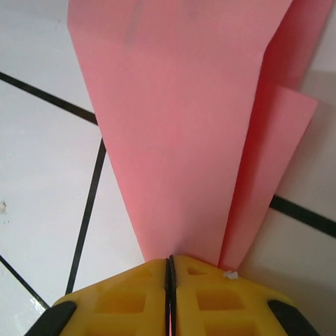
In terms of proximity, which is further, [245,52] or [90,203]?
[90,203]

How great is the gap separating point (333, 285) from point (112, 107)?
0.292 ft

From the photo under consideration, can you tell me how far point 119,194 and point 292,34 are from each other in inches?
2.98

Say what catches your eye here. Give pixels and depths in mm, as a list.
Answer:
- narrower under-layer [270,175]: 75 mm

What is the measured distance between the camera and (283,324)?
0.05m

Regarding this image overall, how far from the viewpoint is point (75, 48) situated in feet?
0.36

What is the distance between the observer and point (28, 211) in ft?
0.46

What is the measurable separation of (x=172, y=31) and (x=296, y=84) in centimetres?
4.2

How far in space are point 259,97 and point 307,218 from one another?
0.03 meters

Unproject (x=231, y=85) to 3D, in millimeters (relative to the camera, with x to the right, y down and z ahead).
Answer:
(18, -23, 78)

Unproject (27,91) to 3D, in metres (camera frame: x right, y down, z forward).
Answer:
(-0.067, -0.036, 0.131)

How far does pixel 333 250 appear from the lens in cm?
7.0

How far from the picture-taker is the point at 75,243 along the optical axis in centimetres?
12.2

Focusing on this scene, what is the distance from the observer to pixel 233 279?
73mm

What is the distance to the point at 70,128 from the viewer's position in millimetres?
117

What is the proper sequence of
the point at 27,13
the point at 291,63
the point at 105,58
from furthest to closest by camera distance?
the point at 27,13 > the point at 105,58 > the point at 291,63

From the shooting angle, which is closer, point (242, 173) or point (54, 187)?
point (242, 173)

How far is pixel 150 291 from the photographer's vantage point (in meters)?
0.07
